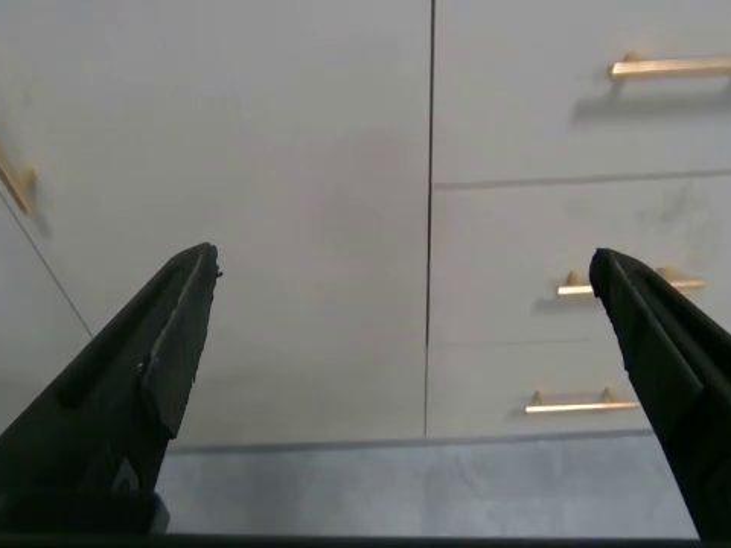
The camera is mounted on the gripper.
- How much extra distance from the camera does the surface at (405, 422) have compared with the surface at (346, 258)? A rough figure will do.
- ~0.20 m.
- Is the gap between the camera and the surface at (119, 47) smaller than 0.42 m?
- Yes.
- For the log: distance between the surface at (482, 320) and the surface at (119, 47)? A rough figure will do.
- ~0.39 m.
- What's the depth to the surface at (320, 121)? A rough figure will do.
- ~0.36 m.
